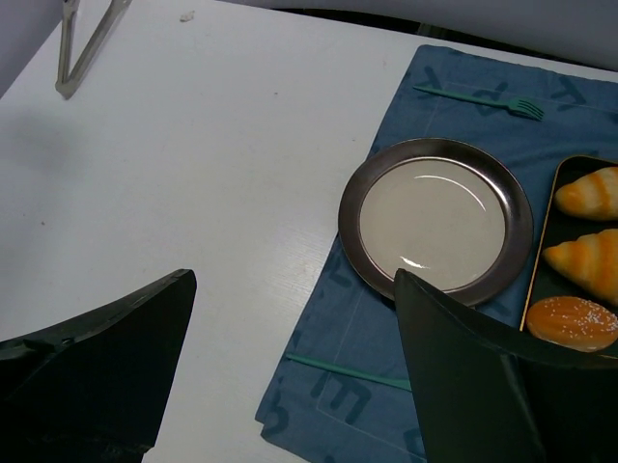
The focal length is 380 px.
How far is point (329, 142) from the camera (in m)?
0.544
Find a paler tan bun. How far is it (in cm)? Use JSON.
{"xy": [577, 323], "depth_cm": 37.5}
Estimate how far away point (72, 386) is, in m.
0.072
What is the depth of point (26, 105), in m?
0.670
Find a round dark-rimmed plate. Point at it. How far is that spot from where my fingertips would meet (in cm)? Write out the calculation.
Where the fingertips would meet: at (293, 279), depth: about 14.9 cm
Round dark-rimmed plate: at (432, 207), depth: about 47.3 cm
Ahead = object depth - fingertip depth = 47.3 - 14.9 = 32.4 cm
Right of the fingertips: about 16.0 cm
Down from the fingertips: about -5.3 cm
Total distance = sqrt(ahead^2 + right^2 + down^2) = sqrt(32.4^2 + 16.0^2 + (-5.3)^2) = 36.5 cm
